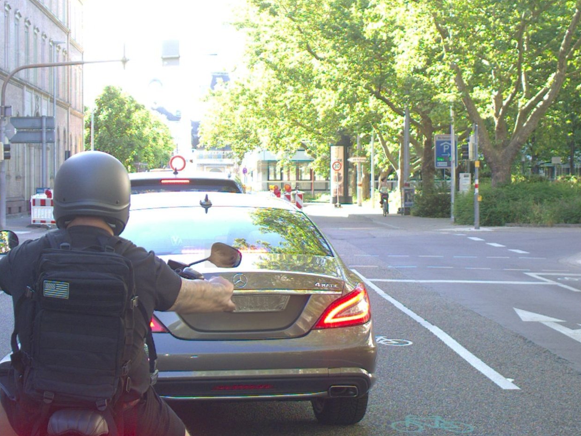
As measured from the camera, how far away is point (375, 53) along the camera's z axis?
70162 mm

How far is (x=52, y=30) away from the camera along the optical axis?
75.7 m

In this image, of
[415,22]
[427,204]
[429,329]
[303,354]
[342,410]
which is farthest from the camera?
[427,204]

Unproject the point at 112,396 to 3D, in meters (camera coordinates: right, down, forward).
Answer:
(-0.53, 0.53, 4.78)

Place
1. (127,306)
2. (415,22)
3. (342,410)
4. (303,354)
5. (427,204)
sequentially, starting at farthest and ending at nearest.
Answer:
(427,204)
(415,22)
(342,410)
(303,354)
(127,306)

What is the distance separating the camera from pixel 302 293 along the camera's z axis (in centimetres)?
888

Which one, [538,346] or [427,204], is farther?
[427,204]

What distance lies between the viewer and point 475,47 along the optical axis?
58.7 meters

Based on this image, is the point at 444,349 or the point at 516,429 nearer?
the point at 516,429

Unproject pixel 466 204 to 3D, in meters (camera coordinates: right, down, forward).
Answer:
(6.70, -0.53, 61.26)

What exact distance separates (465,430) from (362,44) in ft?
201

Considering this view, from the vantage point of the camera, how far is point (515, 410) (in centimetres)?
1088

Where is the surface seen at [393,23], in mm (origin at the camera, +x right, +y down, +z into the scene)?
(3921, -7329, 60698)

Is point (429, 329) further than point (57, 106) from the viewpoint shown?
No

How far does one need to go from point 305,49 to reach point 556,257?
4403 centimetres

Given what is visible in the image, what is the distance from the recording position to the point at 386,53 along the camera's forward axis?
230ft

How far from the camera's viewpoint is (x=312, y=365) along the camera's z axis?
8750 mm

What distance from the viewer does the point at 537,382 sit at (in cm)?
1239

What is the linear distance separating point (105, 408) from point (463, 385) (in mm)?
7498

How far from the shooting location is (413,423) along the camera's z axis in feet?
33.7

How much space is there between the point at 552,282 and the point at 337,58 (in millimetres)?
52345

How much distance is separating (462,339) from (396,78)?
5475 cm

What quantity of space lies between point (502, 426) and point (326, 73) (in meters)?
66.1
